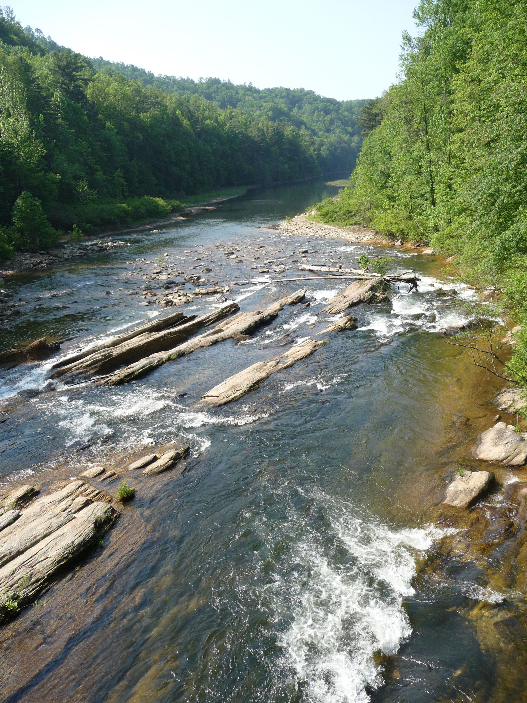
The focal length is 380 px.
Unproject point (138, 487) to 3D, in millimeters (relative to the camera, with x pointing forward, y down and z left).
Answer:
(11750, 4212, 3872)

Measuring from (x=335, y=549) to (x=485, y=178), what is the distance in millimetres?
16716

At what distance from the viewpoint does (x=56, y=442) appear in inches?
556

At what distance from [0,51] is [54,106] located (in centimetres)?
1728

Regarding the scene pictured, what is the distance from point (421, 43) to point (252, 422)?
1614 inches

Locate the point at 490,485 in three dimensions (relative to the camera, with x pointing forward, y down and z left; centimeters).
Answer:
(1050, 370, -629)

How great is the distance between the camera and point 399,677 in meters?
6.79

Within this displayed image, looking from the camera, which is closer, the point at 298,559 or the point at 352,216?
the point at 298,559

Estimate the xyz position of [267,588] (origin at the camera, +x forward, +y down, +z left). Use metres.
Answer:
(8.52, 5.33, -0.10)

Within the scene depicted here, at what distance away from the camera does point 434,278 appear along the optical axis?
3020 cm

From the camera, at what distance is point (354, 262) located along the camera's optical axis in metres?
37.4

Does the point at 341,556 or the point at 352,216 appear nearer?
the point at 341,556

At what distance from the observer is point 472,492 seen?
1019cm

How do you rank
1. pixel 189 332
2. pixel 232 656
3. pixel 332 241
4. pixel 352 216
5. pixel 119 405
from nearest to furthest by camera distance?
pixel 232 656
pixel 119 405
pixel 189 332
pixel 332 241
pixel 352 216

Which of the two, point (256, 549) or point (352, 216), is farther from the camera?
point (352, 216)

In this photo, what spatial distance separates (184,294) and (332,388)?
17228mm

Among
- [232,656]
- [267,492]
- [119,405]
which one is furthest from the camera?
[119,405]

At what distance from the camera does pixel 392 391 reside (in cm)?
1616

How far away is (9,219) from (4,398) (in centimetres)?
4021

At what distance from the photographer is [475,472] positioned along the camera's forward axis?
10.8 m

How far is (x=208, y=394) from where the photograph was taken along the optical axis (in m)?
16.8

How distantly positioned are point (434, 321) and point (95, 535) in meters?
20.6

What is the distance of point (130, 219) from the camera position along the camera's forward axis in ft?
220
